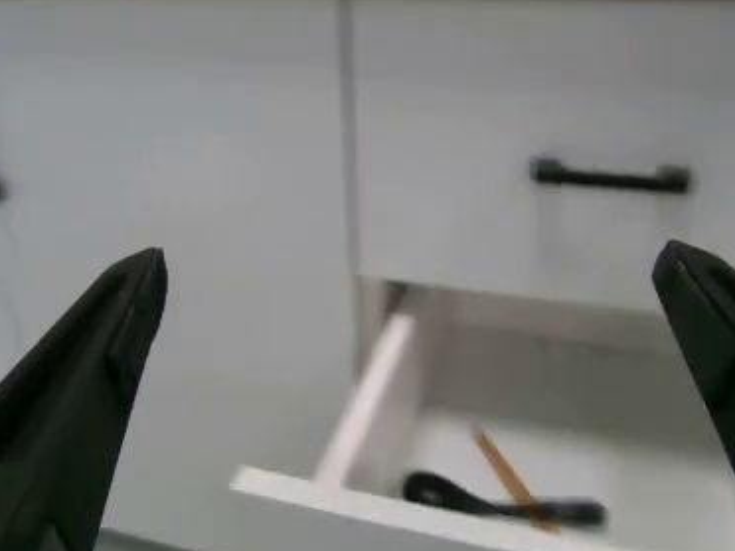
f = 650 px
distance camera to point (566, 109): 450 mm
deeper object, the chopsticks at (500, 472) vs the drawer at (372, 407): The chopsticks
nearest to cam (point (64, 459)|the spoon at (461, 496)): Point (64, 459)
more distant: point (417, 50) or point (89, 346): Point (417, 50)
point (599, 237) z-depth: 483 mm
